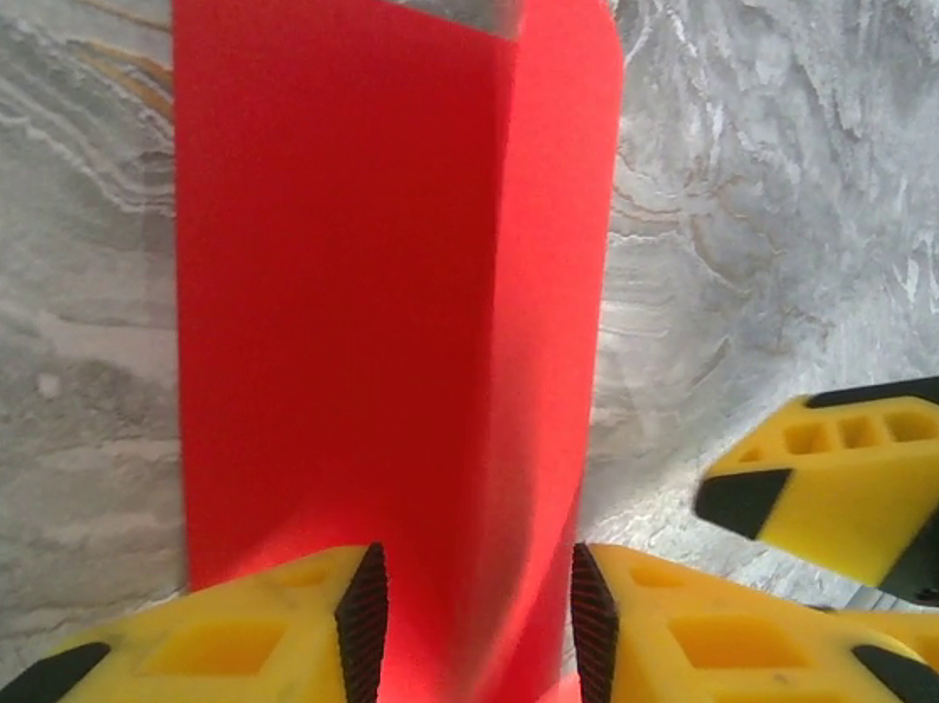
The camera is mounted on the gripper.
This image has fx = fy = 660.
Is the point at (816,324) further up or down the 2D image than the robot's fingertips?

up

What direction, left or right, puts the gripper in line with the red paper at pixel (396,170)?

left

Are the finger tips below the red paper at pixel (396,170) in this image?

yes

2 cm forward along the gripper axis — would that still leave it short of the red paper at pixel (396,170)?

yes

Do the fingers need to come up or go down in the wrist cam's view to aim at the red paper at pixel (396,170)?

up

